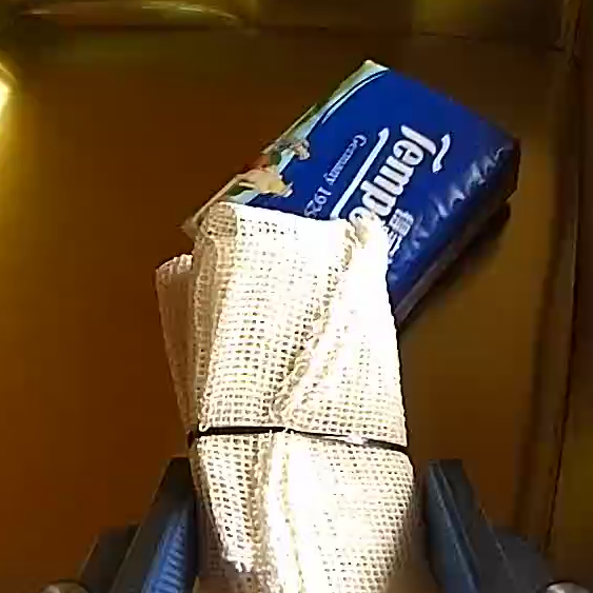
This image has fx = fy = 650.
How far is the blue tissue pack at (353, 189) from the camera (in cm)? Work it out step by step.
Actual size ≈ 5.3 cm
Endpoints: (288, 130), (443, 269)
Size in the image = √((443 - 288)² + (269 - 130)²) = 208 px
Depth = focal length · actual size / size in the image = 650 · 5.3 / 208 = 16.6 cm
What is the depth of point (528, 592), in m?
0.079
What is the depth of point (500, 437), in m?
0.153
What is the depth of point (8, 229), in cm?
20.7
